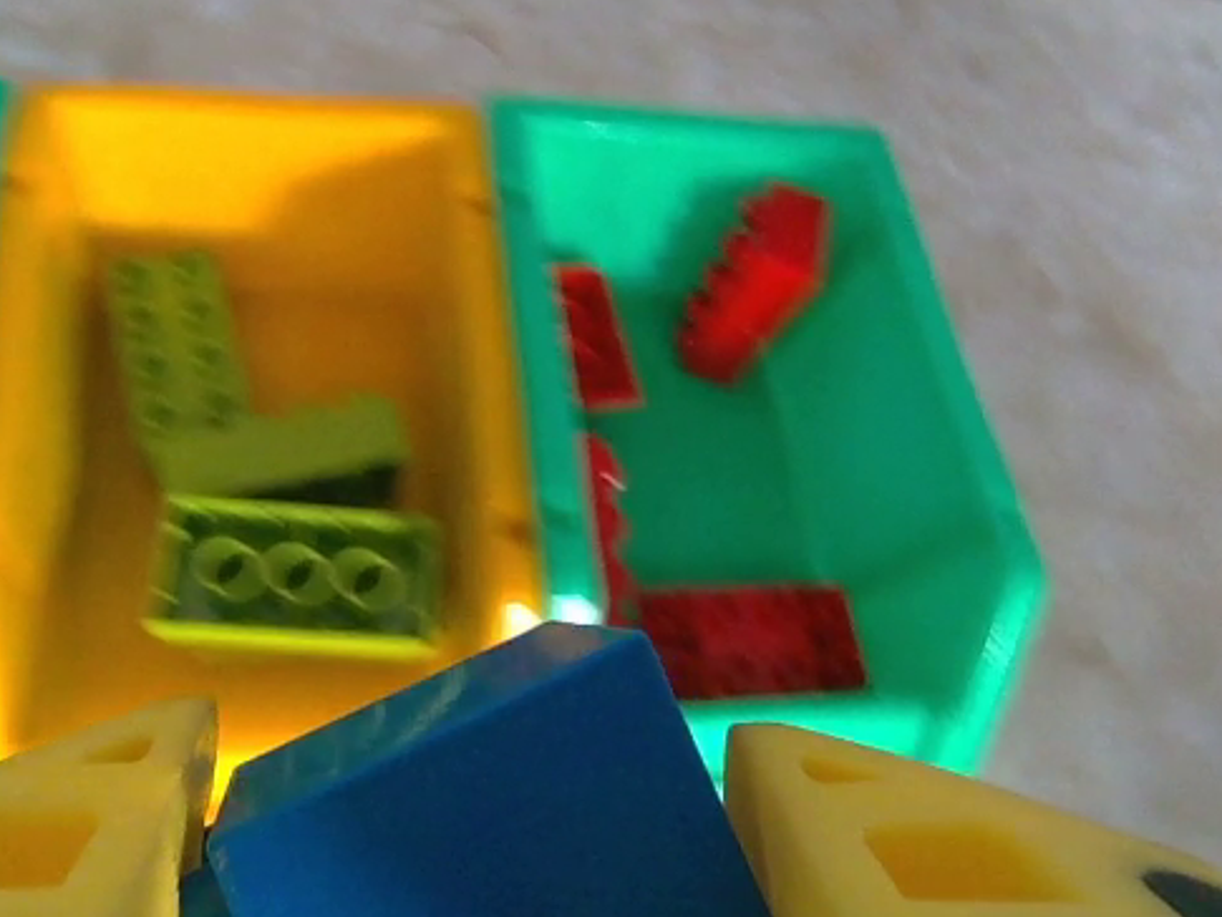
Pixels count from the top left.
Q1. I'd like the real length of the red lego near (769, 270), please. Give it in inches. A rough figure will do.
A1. About 3 inches

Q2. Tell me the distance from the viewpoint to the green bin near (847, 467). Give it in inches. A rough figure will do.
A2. About 12 inches

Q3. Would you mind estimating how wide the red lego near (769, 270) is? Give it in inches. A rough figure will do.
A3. About 1 inch

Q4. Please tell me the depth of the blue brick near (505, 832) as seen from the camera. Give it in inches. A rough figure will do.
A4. About 3 inches

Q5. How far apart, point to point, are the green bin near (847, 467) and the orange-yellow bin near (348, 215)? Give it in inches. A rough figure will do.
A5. About 6 inches

